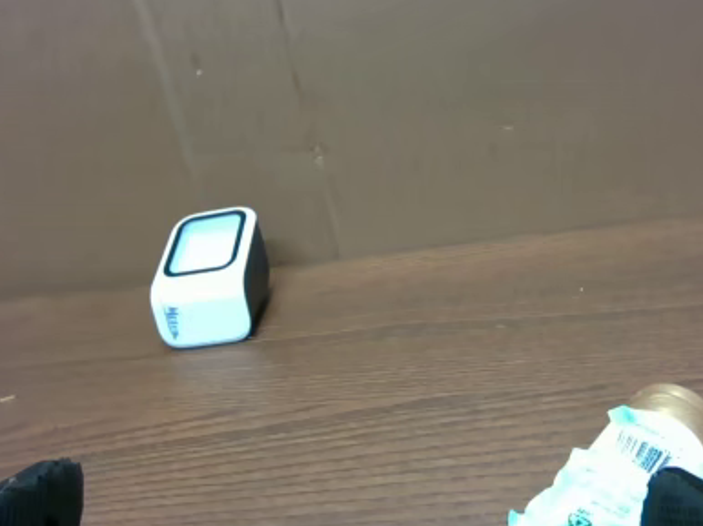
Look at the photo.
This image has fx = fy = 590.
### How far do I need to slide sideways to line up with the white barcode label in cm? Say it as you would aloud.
right by twelve centimetres

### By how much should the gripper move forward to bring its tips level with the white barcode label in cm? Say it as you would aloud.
twelve centimetres

